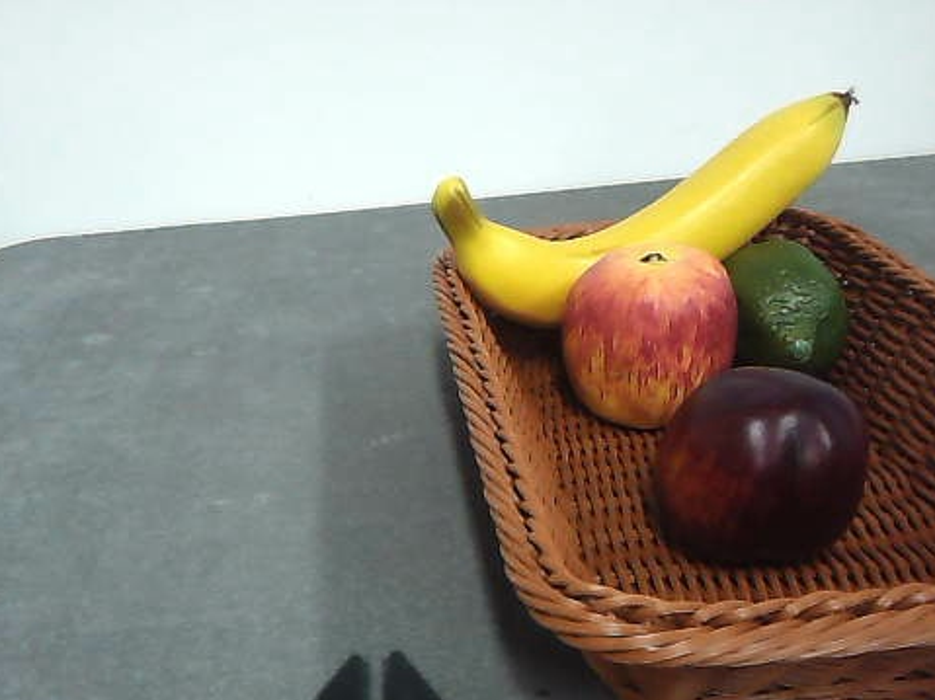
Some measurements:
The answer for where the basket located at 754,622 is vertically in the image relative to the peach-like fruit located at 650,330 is down.
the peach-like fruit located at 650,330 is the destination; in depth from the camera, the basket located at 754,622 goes farther
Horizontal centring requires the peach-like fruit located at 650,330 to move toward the left.
